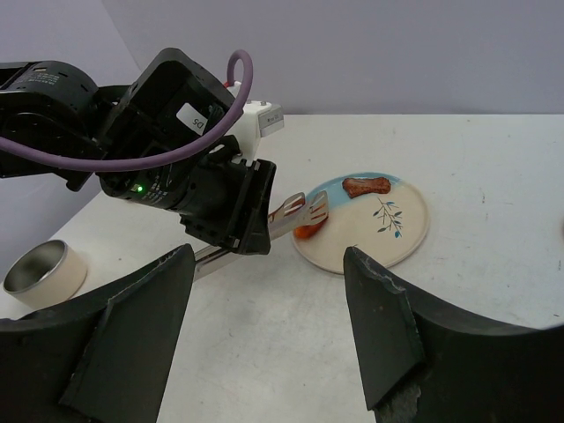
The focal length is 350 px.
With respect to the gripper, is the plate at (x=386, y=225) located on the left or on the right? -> right
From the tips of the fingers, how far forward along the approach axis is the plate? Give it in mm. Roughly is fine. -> 231
